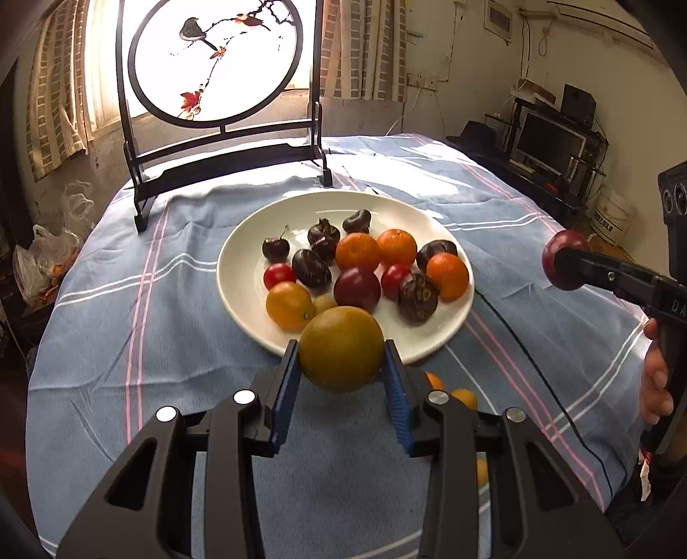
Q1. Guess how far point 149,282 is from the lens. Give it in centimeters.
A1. 25.2 cm

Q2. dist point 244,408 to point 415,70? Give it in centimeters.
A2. 146.8 cm

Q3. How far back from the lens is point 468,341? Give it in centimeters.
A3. 22.6 cm

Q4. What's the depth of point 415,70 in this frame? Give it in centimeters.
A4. 96.4 cm

